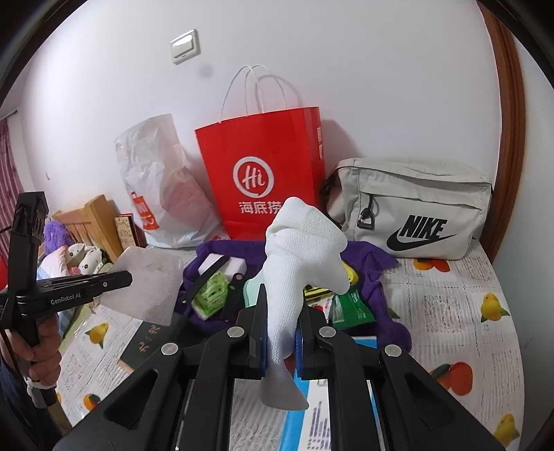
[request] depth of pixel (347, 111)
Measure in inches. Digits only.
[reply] 15.1
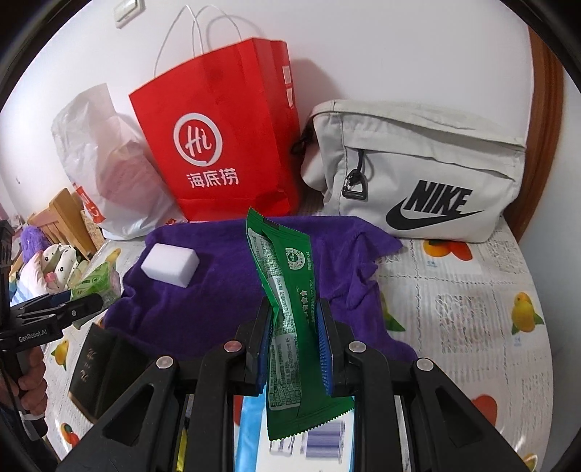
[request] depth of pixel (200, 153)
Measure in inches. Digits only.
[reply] 11.1
